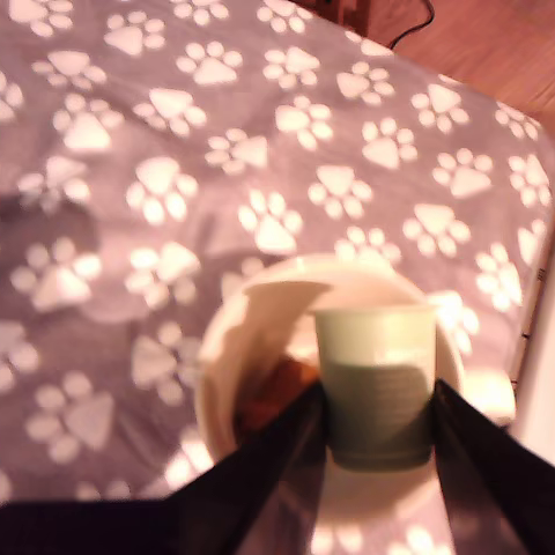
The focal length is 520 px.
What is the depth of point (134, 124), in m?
0.26
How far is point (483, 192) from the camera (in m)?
0.29
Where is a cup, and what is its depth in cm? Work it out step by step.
Location: (377, 352)
Opposite edges: (374, 307), (383, 469)
Span in pixels = sqrt((383 - 374)**2 + (469 - 307)**2) = 162 px
Real span ~ 3.6 cm
Depth = focal length * real span / span in pixels = 520 * 3.6 / 162 = 11.6 cm
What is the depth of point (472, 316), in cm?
26.0
